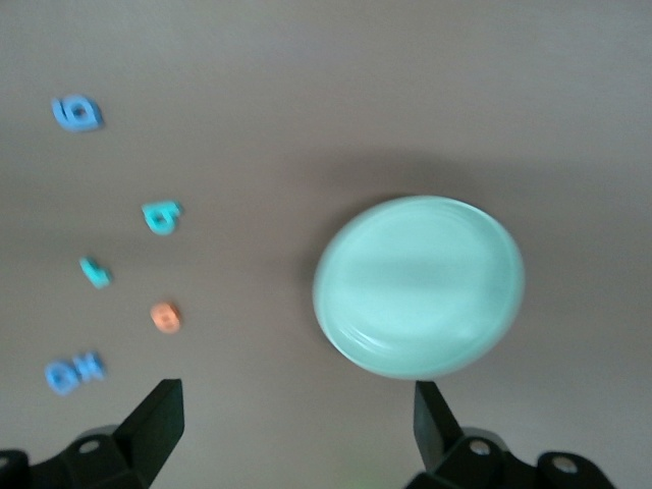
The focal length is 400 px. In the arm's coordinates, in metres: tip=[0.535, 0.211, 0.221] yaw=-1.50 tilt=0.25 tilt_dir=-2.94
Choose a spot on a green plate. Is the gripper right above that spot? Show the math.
Green plate: pixel (418, 292)
Spot straight below the gripper: (306, 222)
Error right in the image ≈ 0.112 m
Error up in the image ≈ -0.076 m
Image right, in the arm's axes = (cos(yaw), sin(yaw)) = (cos(-1.50), sin(-1.50)) = (0.071, -0.997)
Image up, in the arm's axes = (-sin(yaw), cos(yaw)) = (0.997, 0.071)
Move = error right × image right + error up × image up = 0.112 × (0.071, -0.997) + (-0.076) × (0.997, 0.071) = (-0.068, -0.117) m
Goal = tip + move = (0.535, 0.211) + (-0.068, -0.117) = (0.467, 0.094) m
Length of the move = √((-0.068)² + (-0.117)²) = 0.135 m
Lined up (within 0.02 m)? 0.135 ≥ 0.02, so no
